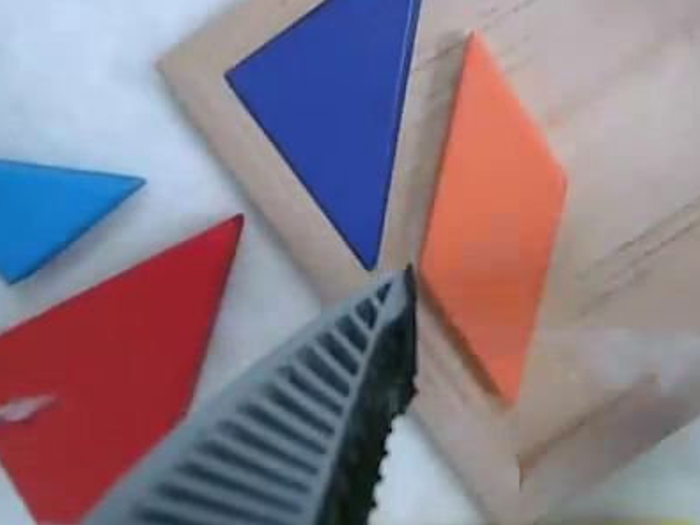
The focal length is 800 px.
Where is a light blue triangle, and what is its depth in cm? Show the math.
Location: (22, 204)
Endpoints: (6, 280), (21, 163)
Apparent size = √((21 - 6)² + (280 - 163)²) = 118 px
Physical size ≈ 2.5 cm
Distance from the camera = focal length × physical size / apparent size = 800 × 2.5 / 118 = 16.9 cm
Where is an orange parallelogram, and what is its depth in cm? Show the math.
Location: (495, 210)
Endpoints: (433, 206), (558, 233)
Apparent size = √((558 - 433)² + (233 - 206)²) = 128 px
Physical size ≈ 2.6 cm
Distance from the camera = focal length × physical size / apparent size = 800 × 2.6 / 128 = 16.2 cm
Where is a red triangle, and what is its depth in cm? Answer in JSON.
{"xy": [98, 378], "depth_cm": 16.4}
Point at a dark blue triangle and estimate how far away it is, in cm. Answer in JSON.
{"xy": [337, 103], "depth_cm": 15.8}
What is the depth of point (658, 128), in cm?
16.4
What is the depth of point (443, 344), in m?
0.169
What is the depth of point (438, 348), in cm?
16.9
